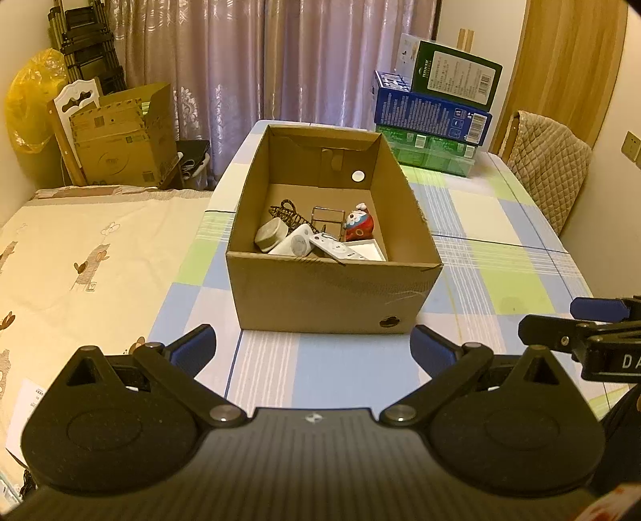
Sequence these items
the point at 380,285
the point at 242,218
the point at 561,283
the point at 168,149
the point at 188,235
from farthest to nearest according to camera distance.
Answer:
the point at 168,149, the point at 188,235, the point at 561,283, the point at 242,218, the point at 380,285

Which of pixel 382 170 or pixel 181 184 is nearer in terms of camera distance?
pixel 382 170

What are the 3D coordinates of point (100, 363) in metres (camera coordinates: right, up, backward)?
(-0.063, -0.033, -0.068)

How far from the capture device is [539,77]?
0.61 metres

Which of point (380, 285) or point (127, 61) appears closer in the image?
point (380, 285)

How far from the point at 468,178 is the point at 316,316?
0.60 m

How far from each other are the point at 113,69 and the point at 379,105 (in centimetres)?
175.0

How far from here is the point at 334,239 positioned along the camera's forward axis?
0.46 meters

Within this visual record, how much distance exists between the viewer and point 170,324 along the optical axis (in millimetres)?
350

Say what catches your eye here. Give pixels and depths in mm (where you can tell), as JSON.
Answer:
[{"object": "wire stand", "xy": [328, 218]}, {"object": "checked tablecloth", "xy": [500, 289], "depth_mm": 435}, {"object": "red-and-white figurine", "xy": [359, 225], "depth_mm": 461}, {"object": "flat white box", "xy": [366, 251], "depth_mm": 462}]

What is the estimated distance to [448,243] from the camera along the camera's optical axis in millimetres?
510

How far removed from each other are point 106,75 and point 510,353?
214.9 centimetres

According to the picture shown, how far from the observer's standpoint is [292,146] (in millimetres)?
531

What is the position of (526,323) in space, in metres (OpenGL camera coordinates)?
(0.141, -0.046, -0.157)

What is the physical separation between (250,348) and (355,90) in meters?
1.54

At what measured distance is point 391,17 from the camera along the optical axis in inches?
44.64

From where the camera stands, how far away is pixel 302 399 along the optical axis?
30.2cm

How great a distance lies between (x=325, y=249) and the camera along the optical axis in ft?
1.41
